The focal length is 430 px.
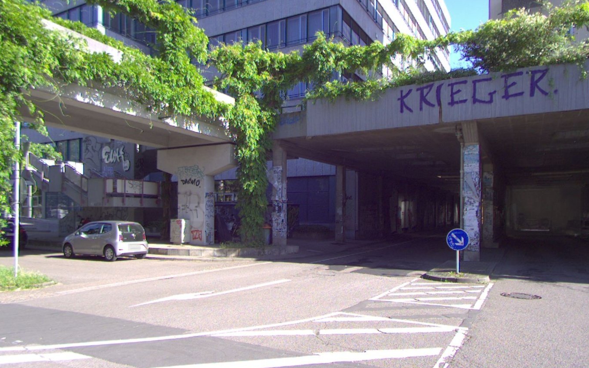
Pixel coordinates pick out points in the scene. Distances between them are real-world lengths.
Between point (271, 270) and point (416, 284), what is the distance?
4.59 metres

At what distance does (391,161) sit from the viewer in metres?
28.3

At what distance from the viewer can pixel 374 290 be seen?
31.7ft

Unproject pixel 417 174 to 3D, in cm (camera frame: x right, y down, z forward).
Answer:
(1105, -74, 3892)

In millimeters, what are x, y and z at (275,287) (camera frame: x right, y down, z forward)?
(-455, 2348, 9911)

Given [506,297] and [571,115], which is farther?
[571,115]

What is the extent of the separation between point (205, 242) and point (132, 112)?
7075 millimetres

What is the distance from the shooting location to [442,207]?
5910 cm

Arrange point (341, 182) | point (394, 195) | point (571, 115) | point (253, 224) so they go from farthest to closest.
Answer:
point (394, 195) → point (341, 182) → point (253, 224) → point (571, 115)

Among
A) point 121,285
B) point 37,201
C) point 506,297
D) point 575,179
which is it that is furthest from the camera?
point 575,179

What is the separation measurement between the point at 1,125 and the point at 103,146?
49.9 feet

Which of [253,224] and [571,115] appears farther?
[253,224]

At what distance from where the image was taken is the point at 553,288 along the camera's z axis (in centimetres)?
1006

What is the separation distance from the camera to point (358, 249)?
2250cm

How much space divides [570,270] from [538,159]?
17.1 metres

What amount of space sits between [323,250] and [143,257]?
29.5ft

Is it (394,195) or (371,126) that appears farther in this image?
(394,195)

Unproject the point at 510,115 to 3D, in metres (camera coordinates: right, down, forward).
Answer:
(7.30, -2.20, 14.77)

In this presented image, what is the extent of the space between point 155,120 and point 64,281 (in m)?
6.41

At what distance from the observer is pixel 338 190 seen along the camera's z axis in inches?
1039

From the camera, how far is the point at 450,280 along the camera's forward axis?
11852 mm

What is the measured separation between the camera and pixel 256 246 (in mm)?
17908

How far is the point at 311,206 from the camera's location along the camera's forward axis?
30426 millimetres
